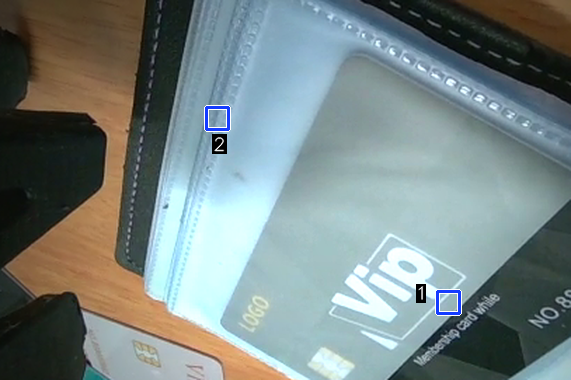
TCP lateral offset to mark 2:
20 mm left
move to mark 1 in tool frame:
20 mm right, then 3 mm up, then 2 mm forward
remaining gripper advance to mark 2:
12 mm
